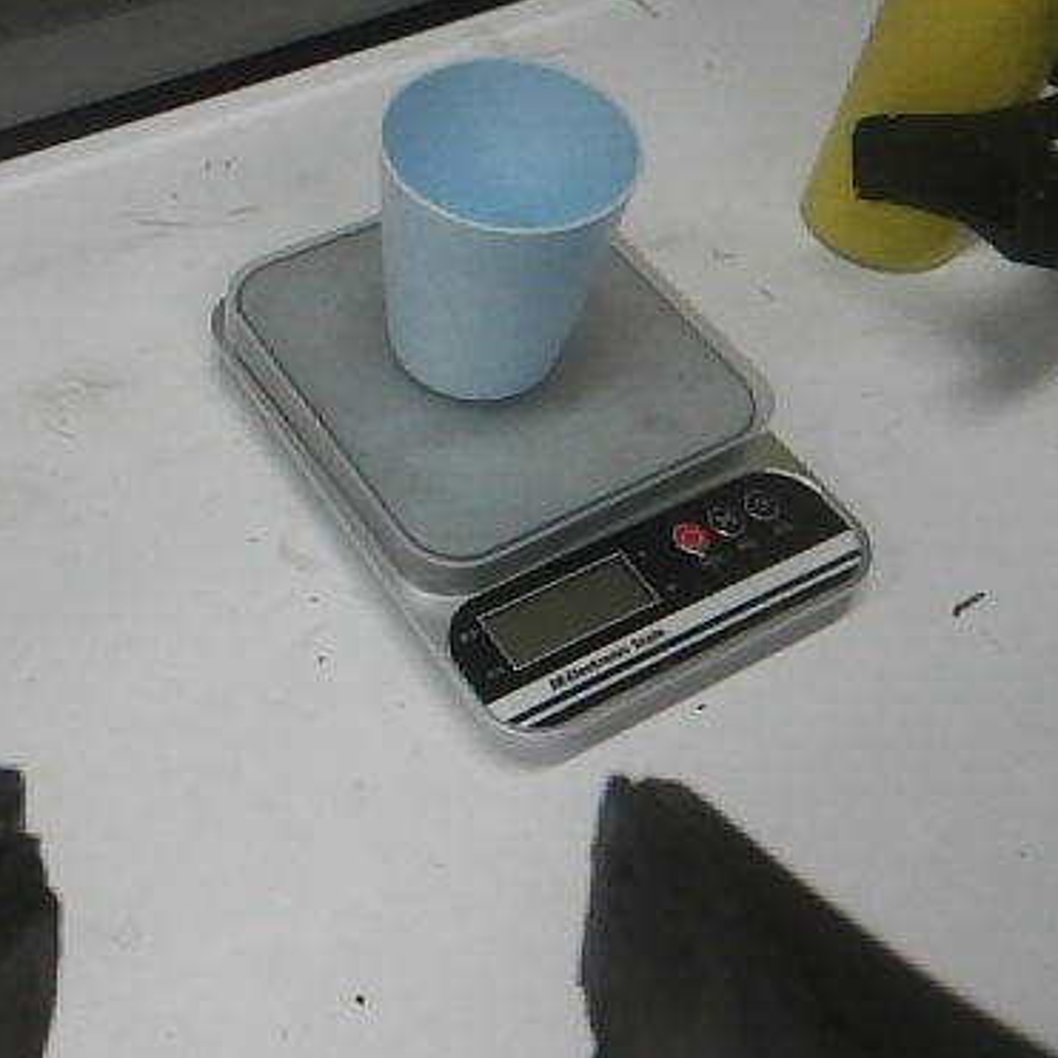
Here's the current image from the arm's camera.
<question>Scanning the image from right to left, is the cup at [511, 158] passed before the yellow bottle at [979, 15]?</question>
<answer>no</answer>
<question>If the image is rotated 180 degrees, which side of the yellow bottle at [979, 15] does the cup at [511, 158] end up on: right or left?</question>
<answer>right</answer>
